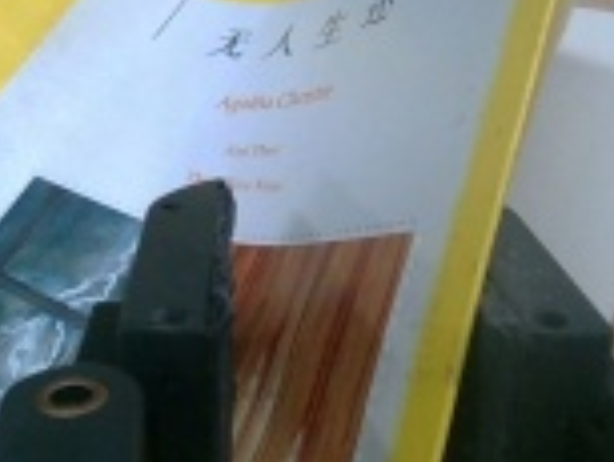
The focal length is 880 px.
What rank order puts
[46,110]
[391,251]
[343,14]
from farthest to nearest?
[46,110] > [343,14] > [391,251]

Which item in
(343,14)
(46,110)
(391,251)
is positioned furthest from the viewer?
(46,110)

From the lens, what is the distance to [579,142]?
14.9 cm

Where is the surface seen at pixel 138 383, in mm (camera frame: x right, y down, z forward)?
(-14, 13, 74)

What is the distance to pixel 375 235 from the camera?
0.090 metres

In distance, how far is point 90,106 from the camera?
6.04 inches

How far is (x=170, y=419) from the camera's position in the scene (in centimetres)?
7.5

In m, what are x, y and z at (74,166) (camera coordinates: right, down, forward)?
(-0.039, -0.011, 0.144)

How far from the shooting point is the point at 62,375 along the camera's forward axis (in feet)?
0.235

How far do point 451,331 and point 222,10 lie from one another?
101 millimetres

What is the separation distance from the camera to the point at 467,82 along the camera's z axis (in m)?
0.088

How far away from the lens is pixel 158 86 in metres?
0.154

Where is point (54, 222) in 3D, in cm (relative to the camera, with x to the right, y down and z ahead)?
(-3.9, -0.1, 13.2)

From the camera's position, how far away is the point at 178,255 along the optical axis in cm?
8.5

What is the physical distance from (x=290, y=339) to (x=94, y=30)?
0.092 m

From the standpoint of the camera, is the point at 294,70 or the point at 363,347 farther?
the point at 294,70

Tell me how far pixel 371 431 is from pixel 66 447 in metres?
0.030

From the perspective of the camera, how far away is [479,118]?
0.277ft

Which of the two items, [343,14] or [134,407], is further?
[343,14]

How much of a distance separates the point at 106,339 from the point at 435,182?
3.5 cm

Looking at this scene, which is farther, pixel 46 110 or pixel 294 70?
pixel 46 110
